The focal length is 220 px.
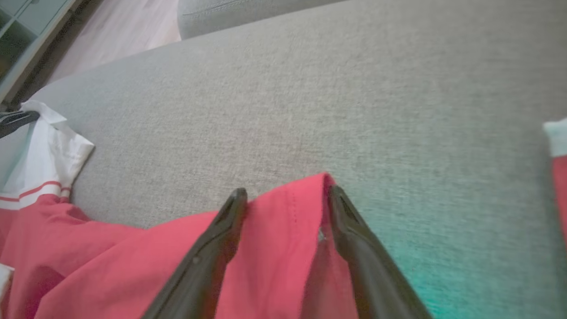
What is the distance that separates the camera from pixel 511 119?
10.4 centimetres

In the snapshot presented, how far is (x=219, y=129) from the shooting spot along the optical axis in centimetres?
16.1

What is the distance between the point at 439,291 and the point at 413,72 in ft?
0.386

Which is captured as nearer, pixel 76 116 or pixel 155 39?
pixel 76 116

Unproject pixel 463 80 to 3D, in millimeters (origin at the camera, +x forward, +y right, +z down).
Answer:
(121, 99, -44)

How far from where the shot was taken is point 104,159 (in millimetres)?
193

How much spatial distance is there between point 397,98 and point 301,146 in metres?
0.061

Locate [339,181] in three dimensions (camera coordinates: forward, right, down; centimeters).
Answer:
(11.5, 2.9, 1.1)

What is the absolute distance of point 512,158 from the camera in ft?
0.313

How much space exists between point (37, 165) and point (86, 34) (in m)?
2.127

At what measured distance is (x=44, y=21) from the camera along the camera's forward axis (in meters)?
1.495

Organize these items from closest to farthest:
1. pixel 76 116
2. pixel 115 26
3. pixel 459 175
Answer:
pixel 459 175 < pixel 76 116 < pixel 115 26

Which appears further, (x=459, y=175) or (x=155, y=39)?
(x=155, y=39)

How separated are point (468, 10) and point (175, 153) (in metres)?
0.228

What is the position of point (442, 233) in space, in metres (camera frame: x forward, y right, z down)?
(0.091, 0.068, 0.031)

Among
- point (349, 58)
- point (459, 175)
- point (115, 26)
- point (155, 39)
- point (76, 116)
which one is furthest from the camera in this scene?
point (115, 26)

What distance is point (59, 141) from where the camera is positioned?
20.8 centimetres

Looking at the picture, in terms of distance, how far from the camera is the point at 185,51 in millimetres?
252

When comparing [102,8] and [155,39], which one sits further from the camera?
[102,8]

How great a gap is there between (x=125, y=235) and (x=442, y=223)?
0.168 metres

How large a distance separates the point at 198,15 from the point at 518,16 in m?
0.405

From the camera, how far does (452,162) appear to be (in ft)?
0.337

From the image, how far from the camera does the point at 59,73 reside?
4.892ft
